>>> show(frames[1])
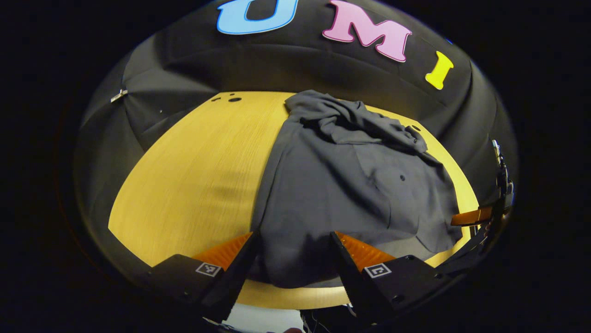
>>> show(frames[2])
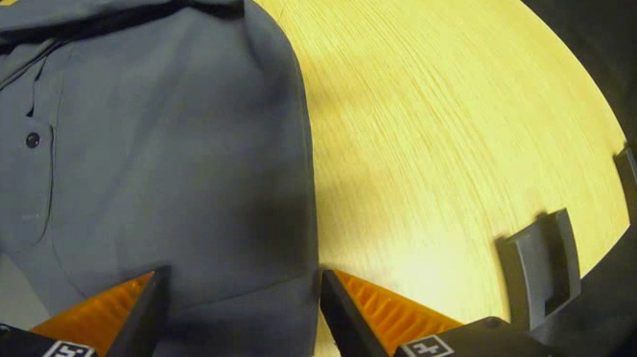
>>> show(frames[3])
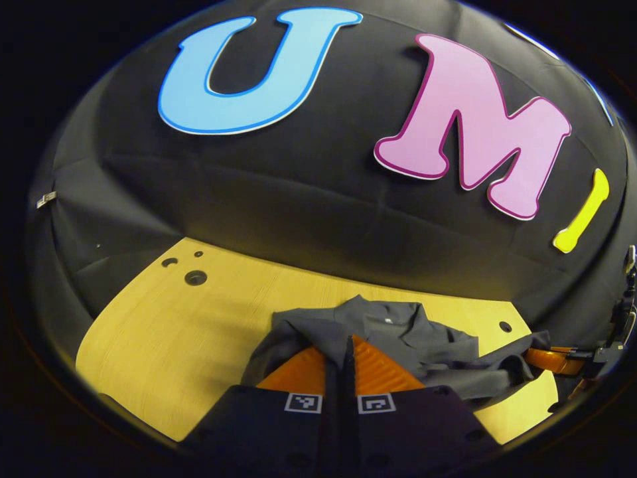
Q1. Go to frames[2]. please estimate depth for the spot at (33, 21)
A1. 16.1 cm

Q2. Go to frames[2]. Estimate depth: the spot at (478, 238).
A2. 17.7 cm

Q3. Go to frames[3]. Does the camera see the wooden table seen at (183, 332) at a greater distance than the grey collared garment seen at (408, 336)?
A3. No

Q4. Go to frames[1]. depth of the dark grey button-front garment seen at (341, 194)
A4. 21.4 cm

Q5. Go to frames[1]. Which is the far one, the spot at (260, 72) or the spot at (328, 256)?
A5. The spot at (260, 72)

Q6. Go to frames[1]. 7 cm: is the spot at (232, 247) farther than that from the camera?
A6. Yes

